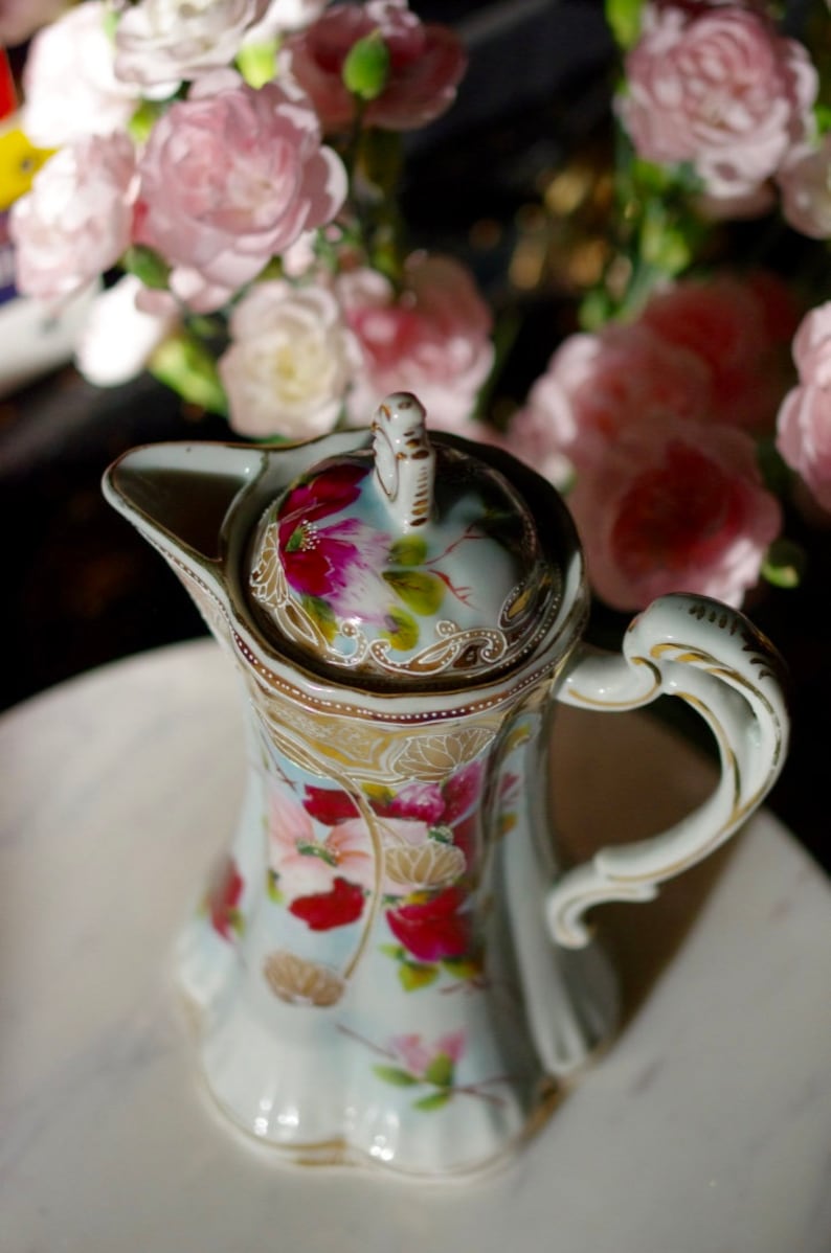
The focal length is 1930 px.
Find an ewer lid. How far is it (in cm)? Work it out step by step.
Position in the image: (404, 561)
Edges: (255, 538), (559, 586)
Apparent size = √((559 - 255)² + (586 - 538)²) = 308 px
True size ≈ 7.9 cm
Depth = focal length × true size / apparent size = 1930 × 7.9 / 308 = 49.5 cm
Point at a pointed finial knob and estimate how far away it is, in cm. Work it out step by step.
Position in the image: (404, 459)
Edges: (395, 392), (412, 529)
Apparent size = √((412 - 395)² + (529 - 392)²) = 138 px
True size ≈ 3.4 cm
Depth = focal length × true size / apparent size = 1930 × 3.4 / 138 = 47.6 cm
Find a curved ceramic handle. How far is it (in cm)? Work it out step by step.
Position in the image: (727, 706)
Edges: (579, 947), (727, 608)
Apparent size = √((727 - 579)² + (947 - 608)²) = 370 px
True size ≈ 9.8 cm
Depth = focal length × true size / apparent size = 1930 × 9.8 / 370 = 51.1 cm
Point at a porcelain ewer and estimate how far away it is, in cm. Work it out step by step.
Position in the image: (418, 782)
Edges: (405, 393), (430, 1177)
Apparent size = √((430 - 405)² + (1177 - 393)²) = 784 px
True size ≈ 21.6 cm
Depth = focal length × true size / apparent size = 1930 × 21.6 / 784 = 53.2 cm
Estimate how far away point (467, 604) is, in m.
0.49
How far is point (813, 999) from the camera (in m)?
0.64
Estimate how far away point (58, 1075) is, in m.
0.61
